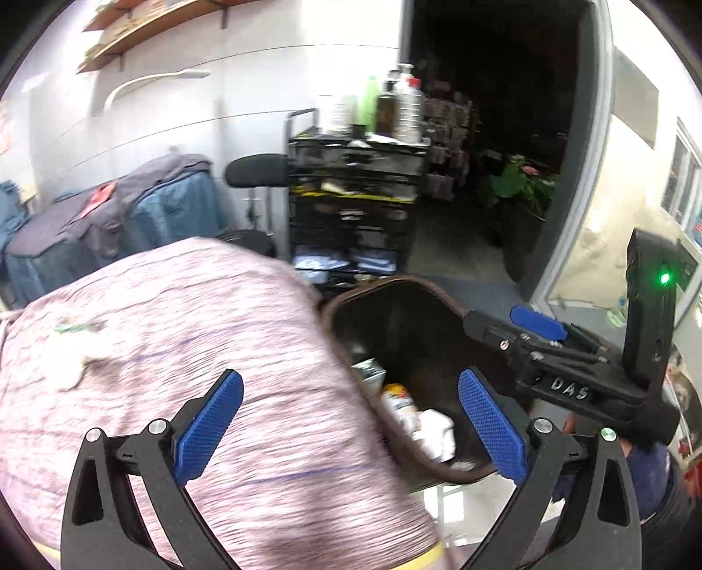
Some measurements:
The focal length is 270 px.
between the surface at 324,431 and the surface at 499,102 which is further from camera
The surface at 499,102 is farther.

Which is the more distant of the surface at 329,204 and the surface at 188,157?
The surface at 188,157, it's more distant.

Looking at this photo, what's the depth of the surface at 374,302 in cm?
Maybe 42.1 centimeters.

When you look at this photo, can you tell me which of the two, the surface at 518,162 or the surface at 515,136, is positioned farther away from the camera that took it?
The surface at 515,136 is the farther one.

